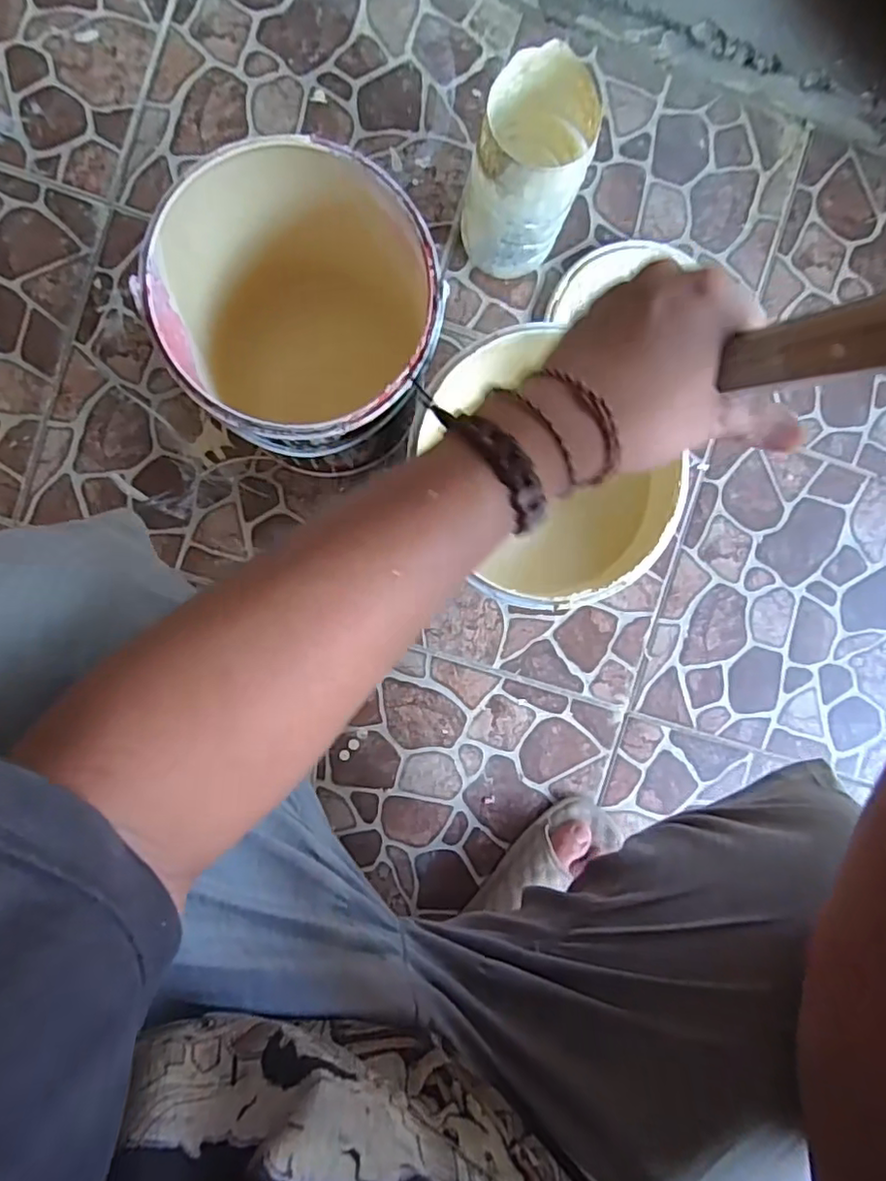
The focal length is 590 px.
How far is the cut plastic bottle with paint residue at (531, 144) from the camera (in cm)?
47.8
